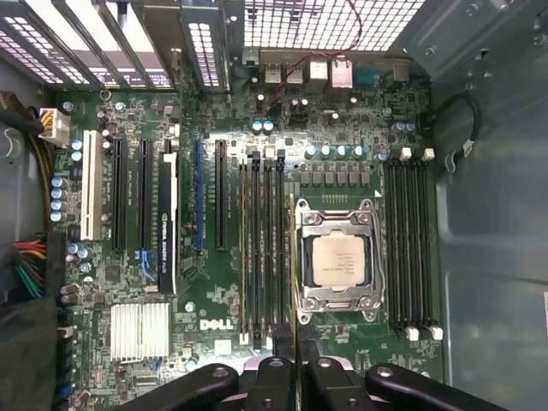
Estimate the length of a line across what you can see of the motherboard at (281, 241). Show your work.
Real size ≈ 30.3 cm
Opposite edges: (68, 252), (435, 234)
Size in the image = √((435 - 68)² + (252 - 234)²) = 367 px
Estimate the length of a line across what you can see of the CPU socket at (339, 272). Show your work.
Real size ≈ 8.3 cm
Opposite edges: (338, 210), (341, 311)
Size in the image = √((341 - 338)² + (311 - 210)²) = 101 px
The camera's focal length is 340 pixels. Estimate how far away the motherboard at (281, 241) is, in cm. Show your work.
Depth = focal length · real size / size in the image = 340 · 30.3 / 367 = 28.1 cm
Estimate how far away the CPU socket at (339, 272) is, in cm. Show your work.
Depth = focal length · real size / size in the image = 340 · 8.3 / 101 = 27.9 cm
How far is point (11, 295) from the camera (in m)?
0.217
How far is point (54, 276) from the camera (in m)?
0.251
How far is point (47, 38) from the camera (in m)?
0.208
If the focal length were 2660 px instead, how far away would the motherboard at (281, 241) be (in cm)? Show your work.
Depth = focal length · real size / size in the image = 2660 · 30.3 / 367 = 219.6 cm
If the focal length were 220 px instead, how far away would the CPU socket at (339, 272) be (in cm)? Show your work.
Depth = focal length · real size / size in the image = 220 · 8.3 / 101 = 18.1 cm
